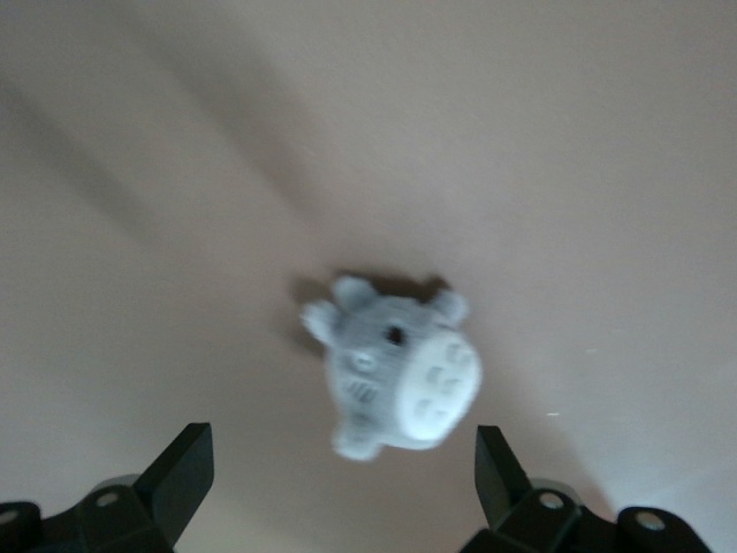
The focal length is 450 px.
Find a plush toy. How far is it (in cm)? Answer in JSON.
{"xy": [403, 363], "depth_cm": 22.3}
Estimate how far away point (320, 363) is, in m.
0.304
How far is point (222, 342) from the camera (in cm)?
28.1
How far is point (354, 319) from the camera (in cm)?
25.0
